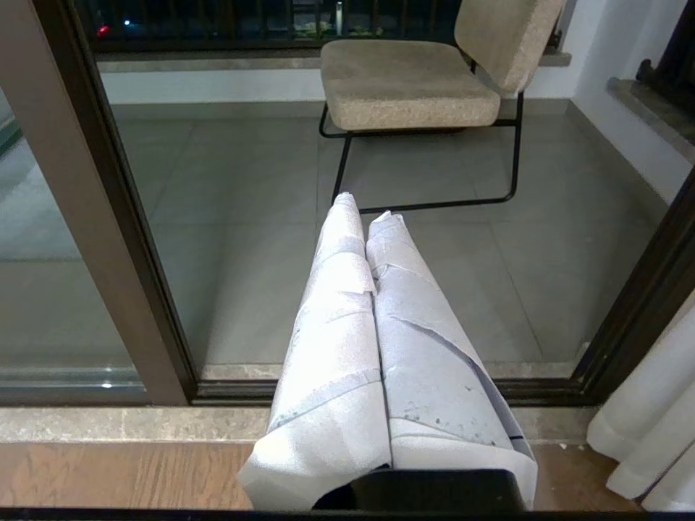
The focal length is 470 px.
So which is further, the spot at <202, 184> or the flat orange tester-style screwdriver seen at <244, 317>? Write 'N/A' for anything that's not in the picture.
N/A

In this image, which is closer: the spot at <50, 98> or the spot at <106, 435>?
The spot at <50, 98>

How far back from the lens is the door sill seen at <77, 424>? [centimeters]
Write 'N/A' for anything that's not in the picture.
101.2 cm

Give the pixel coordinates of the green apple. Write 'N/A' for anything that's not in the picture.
N/A

